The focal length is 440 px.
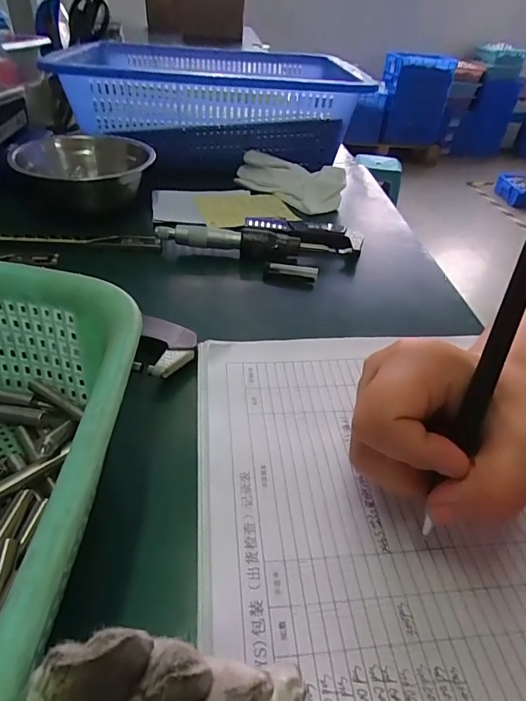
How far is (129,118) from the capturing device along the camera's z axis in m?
0.459

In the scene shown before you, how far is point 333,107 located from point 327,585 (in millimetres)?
450

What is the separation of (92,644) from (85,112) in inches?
19.44

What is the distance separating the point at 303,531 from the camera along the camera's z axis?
194 millimetres

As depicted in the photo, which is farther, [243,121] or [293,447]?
[243,121]

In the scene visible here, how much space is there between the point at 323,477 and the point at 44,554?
0.135 metres

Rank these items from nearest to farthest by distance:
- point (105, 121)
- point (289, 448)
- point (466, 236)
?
1. point (289, 448)
2. point (105, 121)
3. point (466, 236)

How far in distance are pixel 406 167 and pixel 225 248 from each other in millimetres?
2430

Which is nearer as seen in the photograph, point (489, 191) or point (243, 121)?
point (243, 121)

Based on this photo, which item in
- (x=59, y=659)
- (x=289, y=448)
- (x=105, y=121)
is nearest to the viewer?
(x=59, y=659)

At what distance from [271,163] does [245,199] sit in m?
0.058

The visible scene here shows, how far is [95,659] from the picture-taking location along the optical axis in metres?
0.094

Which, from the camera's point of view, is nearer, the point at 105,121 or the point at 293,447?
the point at 293,447

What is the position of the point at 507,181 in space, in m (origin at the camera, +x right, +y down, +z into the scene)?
(1.362, -0.939, 2.443)

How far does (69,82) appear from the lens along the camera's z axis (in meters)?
0.427

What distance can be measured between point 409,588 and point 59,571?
0.136 meters

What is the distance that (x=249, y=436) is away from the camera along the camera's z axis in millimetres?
230

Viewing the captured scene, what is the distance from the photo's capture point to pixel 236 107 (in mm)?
461

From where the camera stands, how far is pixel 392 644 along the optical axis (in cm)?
16.3

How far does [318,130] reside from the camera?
0.480 meters

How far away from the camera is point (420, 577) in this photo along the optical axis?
182 millimetres

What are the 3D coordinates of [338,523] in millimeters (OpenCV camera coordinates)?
(34, 78, 198)

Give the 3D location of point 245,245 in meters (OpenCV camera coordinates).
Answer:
(-0.015, -0.090, 0.374)
